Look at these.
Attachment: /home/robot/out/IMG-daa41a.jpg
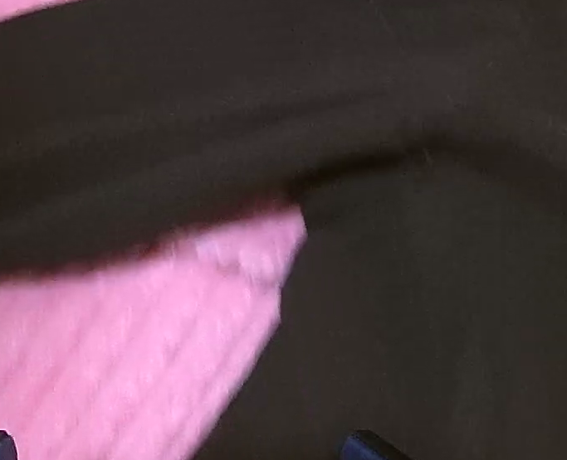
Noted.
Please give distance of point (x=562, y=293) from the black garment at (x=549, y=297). 0.5 cm.
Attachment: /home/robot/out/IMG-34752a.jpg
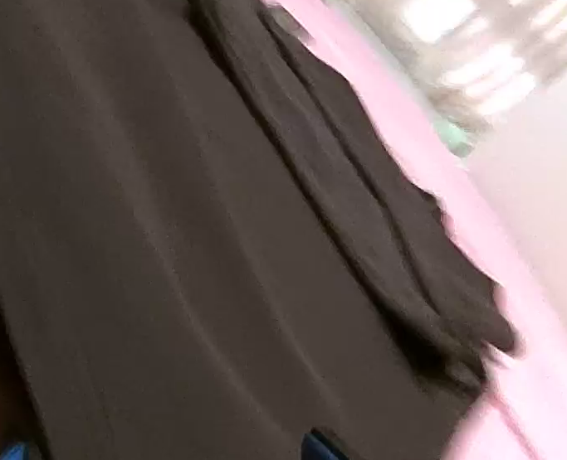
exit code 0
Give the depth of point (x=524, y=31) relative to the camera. 197.4 cm.
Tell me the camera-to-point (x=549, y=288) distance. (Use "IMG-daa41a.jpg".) 19.2 cm.
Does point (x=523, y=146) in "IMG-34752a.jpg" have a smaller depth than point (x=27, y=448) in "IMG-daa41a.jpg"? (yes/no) No.
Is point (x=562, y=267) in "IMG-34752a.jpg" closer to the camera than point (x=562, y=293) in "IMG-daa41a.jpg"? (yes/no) No.
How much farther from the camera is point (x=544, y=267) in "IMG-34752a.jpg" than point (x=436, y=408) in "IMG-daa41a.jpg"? 119.1 cm.
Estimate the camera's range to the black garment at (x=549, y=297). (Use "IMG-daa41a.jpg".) 19.0 cm.
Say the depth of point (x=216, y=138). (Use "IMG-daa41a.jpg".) 21.5 cm.
